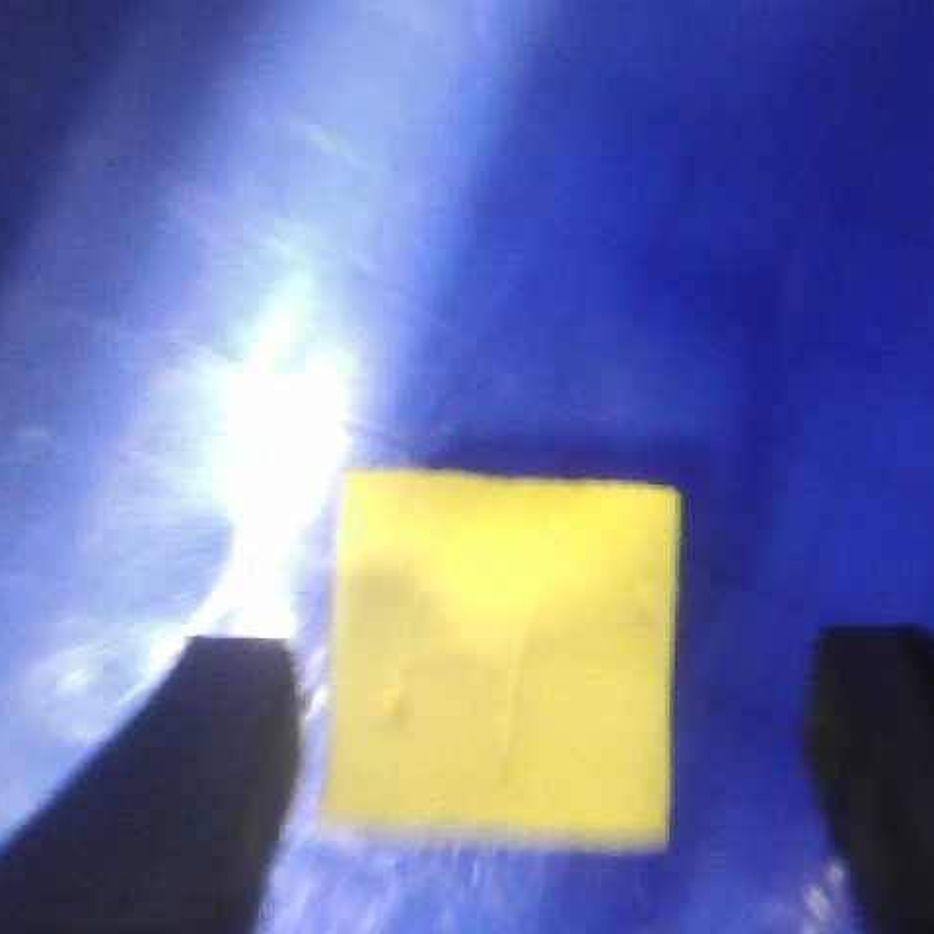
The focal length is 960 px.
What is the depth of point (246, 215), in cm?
21.1
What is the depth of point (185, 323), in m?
0.213
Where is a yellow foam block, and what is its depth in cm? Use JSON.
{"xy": [504, 608], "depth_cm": 15.8}
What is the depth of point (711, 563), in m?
0.207
